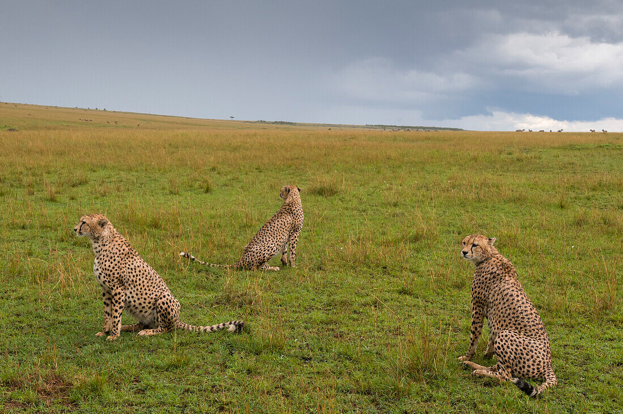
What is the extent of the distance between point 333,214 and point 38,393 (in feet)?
23.4

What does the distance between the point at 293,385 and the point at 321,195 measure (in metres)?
8.51

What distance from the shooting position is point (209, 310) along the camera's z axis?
5227 millimetres

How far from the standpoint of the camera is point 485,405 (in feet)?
11.1

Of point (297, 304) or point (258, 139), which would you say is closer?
point (297, 304)

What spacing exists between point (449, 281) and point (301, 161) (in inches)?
461

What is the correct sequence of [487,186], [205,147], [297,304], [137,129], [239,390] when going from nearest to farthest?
1. [239,390]
2. [297,304]
3. [487,186]
4. [205,147]
5. [137,129]

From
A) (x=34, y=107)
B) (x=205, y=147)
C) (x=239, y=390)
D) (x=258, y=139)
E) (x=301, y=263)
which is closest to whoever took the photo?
(x=239, y=390)

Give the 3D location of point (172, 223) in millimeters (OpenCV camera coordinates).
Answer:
(-2659, 325, 8703)

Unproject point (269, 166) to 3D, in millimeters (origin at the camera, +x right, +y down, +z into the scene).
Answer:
(-1489, -1439, 16062)

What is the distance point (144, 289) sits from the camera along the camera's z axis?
4312mm

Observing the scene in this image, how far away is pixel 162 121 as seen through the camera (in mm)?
75375

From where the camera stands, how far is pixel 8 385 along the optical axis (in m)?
3.60

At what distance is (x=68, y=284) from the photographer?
18.8 ft

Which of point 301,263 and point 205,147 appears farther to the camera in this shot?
point 205,147

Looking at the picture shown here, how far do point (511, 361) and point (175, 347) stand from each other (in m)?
2.77

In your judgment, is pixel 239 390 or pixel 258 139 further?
pixel 258 139

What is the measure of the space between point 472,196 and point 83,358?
9414mm

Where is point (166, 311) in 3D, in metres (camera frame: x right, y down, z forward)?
(-1.41, 1.01, 4.40)

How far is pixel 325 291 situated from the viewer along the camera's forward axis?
19.0 feet

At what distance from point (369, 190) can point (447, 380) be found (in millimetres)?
9106

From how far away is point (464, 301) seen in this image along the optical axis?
5.51 metres

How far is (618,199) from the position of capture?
35.3 feet
